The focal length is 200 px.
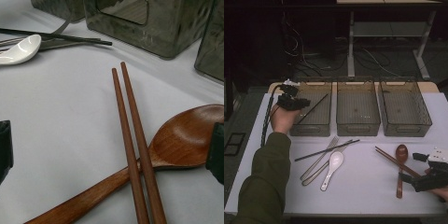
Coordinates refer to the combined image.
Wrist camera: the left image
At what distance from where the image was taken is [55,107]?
199 mm

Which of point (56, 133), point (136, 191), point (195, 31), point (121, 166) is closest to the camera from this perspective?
point (136, 191)

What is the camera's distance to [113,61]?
0.24 m

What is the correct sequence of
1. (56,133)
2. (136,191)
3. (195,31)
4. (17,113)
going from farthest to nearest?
(195,31) → (17,113) → (56,133) → (136,191)

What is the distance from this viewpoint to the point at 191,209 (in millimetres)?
130

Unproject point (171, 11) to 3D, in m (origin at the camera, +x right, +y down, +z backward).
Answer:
(0.056, -0.096, -0.200)

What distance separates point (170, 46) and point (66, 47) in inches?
5.35

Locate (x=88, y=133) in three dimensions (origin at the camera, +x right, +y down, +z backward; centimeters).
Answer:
(-2.1, 1.8, -17.4)

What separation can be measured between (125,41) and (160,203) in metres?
0.20

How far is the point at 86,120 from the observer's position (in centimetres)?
18.3

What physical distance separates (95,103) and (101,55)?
0.273 feet

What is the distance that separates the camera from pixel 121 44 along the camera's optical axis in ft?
0.88

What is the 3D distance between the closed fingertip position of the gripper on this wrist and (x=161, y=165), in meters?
0.05

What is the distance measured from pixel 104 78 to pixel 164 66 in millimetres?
66

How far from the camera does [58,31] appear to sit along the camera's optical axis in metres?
0.30

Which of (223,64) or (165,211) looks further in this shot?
(223,64)

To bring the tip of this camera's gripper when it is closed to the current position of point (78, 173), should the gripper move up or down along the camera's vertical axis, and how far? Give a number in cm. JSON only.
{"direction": "down", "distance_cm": 3.9}

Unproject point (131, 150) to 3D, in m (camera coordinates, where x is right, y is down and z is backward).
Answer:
(0.013, 0.026, -0.140)

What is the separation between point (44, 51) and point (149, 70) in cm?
14.6

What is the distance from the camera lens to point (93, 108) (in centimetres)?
19.3

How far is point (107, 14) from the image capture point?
258 millimetres

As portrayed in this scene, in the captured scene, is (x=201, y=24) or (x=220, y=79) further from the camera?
(x=201, y=24)

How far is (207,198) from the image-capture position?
5.28 inches

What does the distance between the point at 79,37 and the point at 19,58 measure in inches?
3.33

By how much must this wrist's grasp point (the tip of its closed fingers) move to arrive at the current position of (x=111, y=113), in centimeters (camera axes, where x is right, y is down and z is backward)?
(0.3, -0.5, -7.5)

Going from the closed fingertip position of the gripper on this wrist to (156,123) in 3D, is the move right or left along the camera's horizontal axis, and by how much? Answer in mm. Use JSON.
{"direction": "right", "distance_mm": 41}

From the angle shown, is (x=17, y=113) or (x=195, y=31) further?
(x=195, y=31)
